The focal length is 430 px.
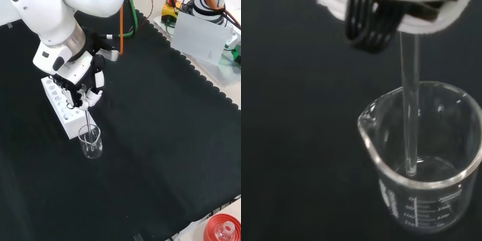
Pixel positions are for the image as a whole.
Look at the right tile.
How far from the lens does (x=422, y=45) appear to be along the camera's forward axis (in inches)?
15.77

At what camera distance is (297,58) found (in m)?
0.412

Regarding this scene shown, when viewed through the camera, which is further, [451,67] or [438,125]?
[451,67]

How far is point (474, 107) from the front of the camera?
0.246 metres

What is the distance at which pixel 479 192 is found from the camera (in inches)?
12.71

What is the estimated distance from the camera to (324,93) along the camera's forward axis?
0.387 meters

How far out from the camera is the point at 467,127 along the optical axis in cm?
26.0

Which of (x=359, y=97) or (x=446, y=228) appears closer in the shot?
(x=446, y=228)

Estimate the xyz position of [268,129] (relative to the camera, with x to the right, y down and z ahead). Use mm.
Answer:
(-81, 8, 375)

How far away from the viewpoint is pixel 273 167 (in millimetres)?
355

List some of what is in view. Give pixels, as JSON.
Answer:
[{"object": "beaker", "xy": [426, 158]}]

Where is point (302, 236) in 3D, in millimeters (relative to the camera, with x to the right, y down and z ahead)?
(-45, 87, 323)

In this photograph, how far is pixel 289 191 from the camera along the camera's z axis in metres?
0.343

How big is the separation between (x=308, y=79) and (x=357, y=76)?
0.152 ft

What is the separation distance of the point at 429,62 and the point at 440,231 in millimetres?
154

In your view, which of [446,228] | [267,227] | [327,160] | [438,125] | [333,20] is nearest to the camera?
[438,125]

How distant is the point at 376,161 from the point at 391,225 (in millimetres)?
99

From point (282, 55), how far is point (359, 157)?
137 millimetres
